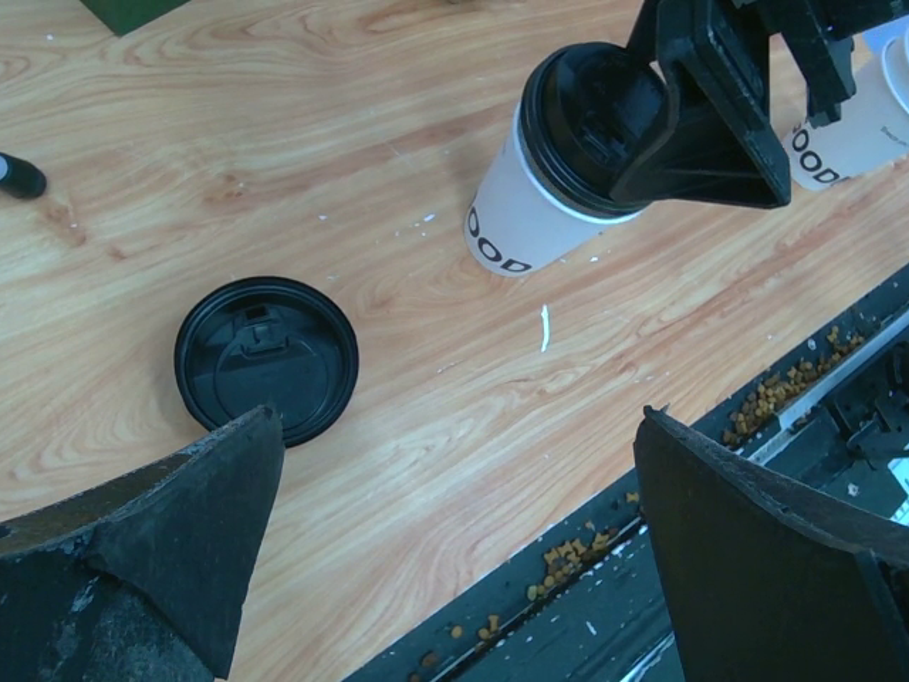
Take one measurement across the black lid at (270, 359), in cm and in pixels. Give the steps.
True size: about 9.1 cm
Endpoints: (178, 337), (355, 379)
Size in the image = sqrt((355 - 178)^2 + (379 - 337)^2) = 182 px
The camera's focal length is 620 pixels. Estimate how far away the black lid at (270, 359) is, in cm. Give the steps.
Depth = focal length * true size / size in the image = 620 * 9.1 / 182 = 31.0 cm
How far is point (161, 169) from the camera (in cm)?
35.4
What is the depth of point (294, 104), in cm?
39.7
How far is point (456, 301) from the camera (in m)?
0.399
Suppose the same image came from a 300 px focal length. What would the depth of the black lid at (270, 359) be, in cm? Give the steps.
Depth = focal length * true size / size in the image = 300 * 9.1 / 182 = 15.0 cm
